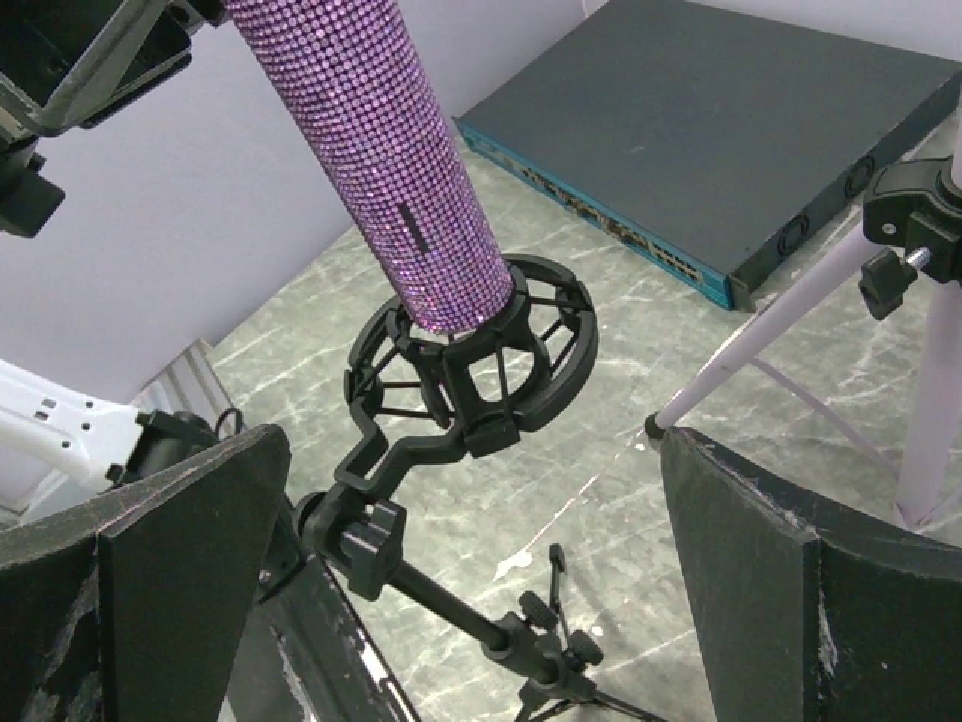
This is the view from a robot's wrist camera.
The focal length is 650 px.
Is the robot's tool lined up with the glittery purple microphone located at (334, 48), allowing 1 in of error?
nope
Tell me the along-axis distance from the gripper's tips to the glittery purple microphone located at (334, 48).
7.6 cm
